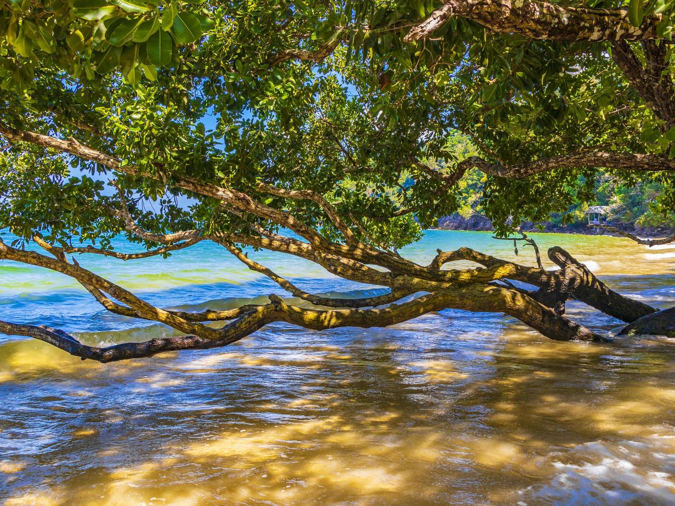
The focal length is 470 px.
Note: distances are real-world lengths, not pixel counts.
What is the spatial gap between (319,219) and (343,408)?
3852 mm

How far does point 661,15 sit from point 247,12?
3.61 m

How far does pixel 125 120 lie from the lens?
14.5 ft

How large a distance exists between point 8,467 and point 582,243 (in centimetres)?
5169

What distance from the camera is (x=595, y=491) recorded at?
2.92 metres

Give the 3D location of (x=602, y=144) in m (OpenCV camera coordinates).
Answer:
(4.55, -1.87, 8.02)

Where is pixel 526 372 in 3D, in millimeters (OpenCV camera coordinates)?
(2394, 1507, 5920)

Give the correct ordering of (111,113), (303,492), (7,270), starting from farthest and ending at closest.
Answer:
(7,270) → (111,113) → (303,492)

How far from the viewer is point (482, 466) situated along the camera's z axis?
3.36m

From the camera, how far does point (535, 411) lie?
4.41 metres

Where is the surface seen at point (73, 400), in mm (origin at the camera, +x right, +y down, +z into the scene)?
(-3361, 1885, 6039)

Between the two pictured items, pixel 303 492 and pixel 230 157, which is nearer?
pixel 303 492

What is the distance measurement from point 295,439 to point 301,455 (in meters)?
0.38

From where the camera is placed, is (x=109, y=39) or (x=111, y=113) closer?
(x=109, y=39)

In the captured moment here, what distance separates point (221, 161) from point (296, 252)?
1.80m

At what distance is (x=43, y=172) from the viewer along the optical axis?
6912 mm

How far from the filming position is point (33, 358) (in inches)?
336

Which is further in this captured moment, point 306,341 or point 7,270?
point 7,270

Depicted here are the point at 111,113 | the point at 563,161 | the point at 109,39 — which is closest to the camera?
the point at 109,39

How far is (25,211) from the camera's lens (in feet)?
19.4

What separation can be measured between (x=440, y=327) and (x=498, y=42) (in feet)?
23.0

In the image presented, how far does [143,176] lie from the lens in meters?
4.57

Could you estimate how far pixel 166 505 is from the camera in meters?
3.13
